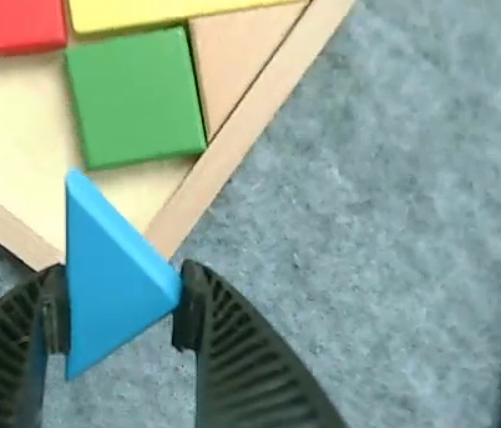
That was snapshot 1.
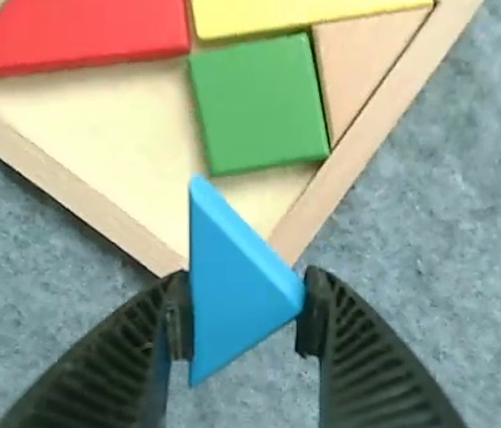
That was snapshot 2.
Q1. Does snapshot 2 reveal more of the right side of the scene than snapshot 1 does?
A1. no

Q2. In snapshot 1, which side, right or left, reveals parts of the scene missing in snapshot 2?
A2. right

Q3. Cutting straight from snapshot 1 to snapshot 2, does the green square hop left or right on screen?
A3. right

